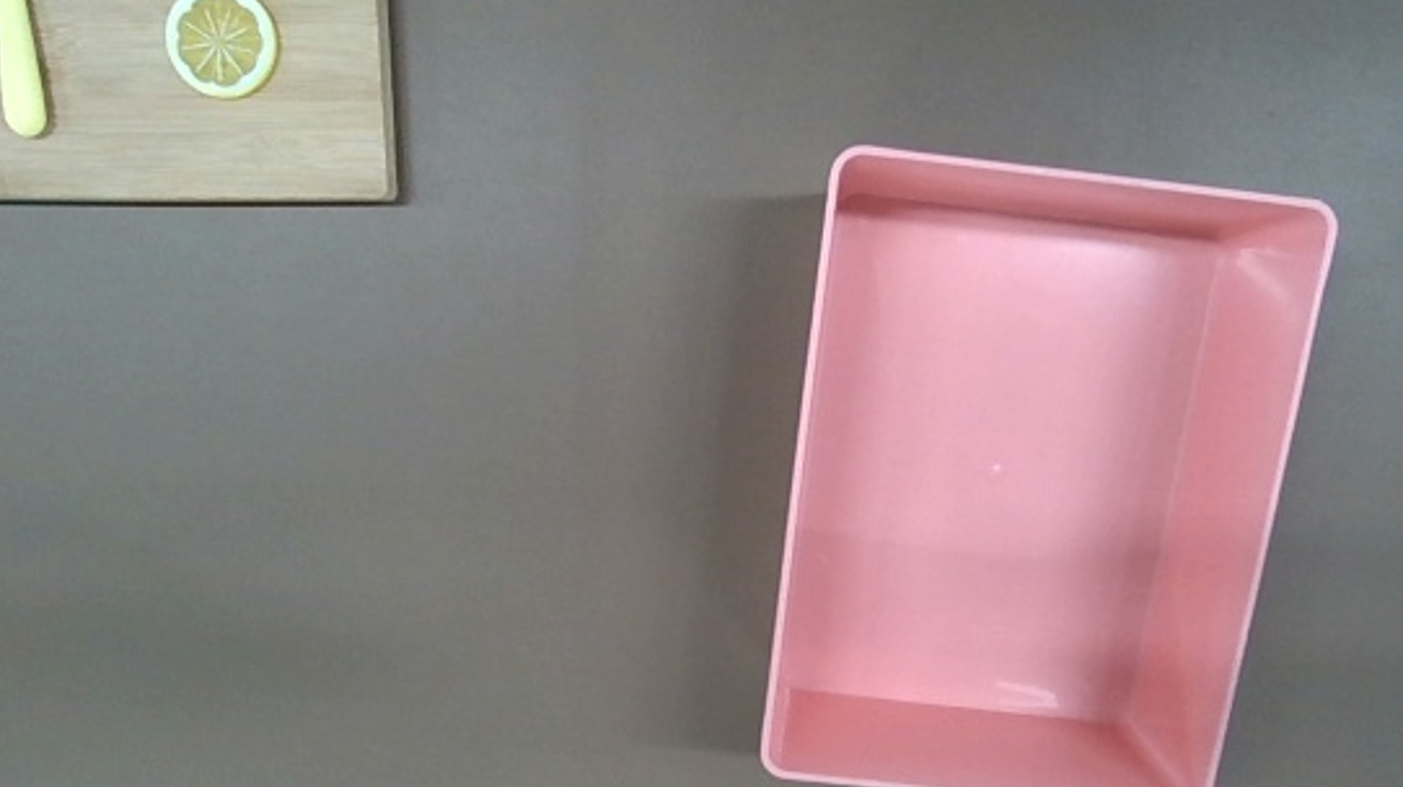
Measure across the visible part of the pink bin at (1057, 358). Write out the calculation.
True size ≈ 25.6 cm
Opposite edges: (798, 459), (1271, 516)
Size in the image = sqrt((1271 - 798)^2 + (516 - 459)^2) = 476 px
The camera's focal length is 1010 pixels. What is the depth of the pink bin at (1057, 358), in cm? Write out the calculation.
Distance from the camera = focal length * true size / size in the image = 1010 * 25.6 / 476 = 54.3 cm
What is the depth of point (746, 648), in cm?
62.4
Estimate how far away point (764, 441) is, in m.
0.598
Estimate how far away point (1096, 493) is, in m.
0.599
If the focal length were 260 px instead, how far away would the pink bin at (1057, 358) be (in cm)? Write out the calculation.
Distance from the camera = focal length * true size / size in the image = 260 * 25.6 / 476 = 14.0 cm
